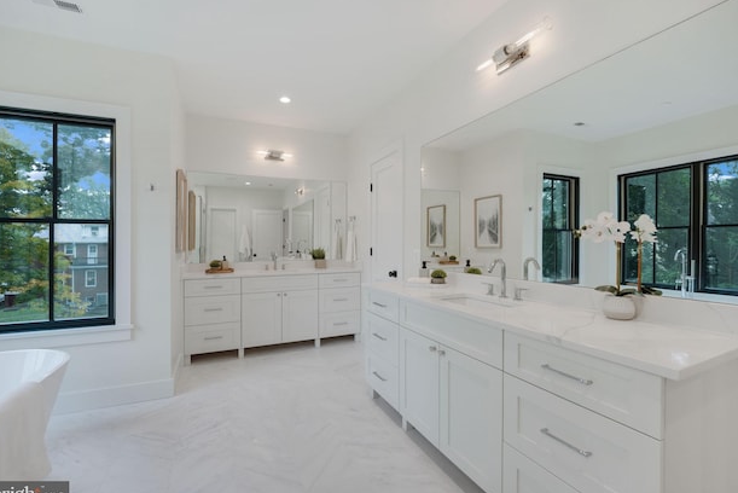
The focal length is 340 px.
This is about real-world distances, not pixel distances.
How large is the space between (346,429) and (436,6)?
2.79 meters

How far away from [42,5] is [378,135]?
2677mm

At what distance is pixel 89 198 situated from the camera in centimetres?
262

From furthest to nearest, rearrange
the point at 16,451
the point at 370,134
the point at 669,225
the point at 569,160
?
the point at 370,134 → the point at 569,160 → the point at 669,225 → the point at 16,451

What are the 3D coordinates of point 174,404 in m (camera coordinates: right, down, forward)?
(-1.50, 1.22, 2.61)

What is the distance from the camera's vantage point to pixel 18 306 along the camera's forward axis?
8.05 feet

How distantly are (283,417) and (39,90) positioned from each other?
291cm

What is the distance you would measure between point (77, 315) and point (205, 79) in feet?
7.33

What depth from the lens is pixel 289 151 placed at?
4.32 meters

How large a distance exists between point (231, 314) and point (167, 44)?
2488mm

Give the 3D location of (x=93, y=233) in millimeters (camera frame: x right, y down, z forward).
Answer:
(-2116, -96, 2622)

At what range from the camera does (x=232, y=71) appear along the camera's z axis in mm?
2985

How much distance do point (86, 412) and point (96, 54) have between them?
2.66m

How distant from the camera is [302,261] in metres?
4.42

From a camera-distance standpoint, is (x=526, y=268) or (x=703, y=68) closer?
(x=703, y=68)

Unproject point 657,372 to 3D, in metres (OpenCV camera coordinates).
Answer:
(0.78, 0.34, 0.90)

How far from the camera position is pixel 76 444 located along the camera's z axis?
2.08 metres

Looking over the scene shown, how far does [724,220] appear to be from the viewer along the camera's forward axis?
49.8 inches

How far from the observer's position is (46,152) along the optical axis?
2.52 m

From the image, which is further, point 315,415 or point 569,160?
point 315,415

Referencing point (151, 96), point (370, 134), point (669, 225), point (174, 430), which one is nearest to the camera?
point (669, 225)

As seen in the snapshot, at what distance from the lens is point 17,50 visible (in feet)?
7.88
